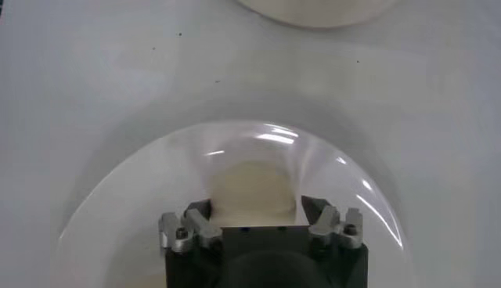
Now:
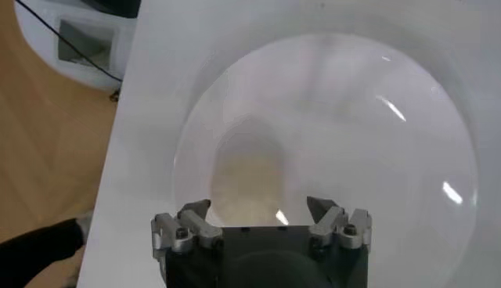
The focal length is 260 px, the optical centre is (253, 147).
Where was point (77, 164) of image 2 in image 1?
out of view
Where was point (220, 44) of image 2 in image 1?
[96, 143]
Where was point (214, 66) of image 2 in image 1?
[91, 170]
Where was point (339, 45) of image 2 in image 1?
[234, 130]
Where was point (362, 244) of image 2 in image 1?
on the gripper
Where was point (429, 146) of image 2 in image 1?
hidden
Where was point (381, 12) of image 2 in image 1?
[278, 86]
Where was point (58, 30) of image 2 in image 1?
out of view
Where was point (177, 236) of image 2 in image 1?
on the gripper
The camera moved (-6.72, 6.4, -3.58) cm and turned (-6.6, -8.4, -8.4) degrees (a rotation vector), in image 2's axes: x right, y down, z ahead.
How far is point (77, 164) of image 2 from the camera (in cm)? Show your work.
Same point in image 1: out of view, so can't triangulate
Depth by eye: about 104.7 cm
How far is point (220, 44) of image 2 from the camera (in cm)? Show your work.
Same point in image 1: (96, 143)
Lens distortion: small
Without the rotation = (96, 143) rotated by (6.6, 8.4, 8.4) degrees = (147, 95)
Disparity in x = 147 - 220 = -73 px
Pixels from centre = 147 - 253 = -106 px
Depth = (focal length * move right - pixels from centre * move ahead) / disparity = (260 * (-6.72) - (-106) * (-3.58)) / (-73) = (-1747.2 - 379.48) / (-73) = -2126.68 / (-73) = 29.1 cm
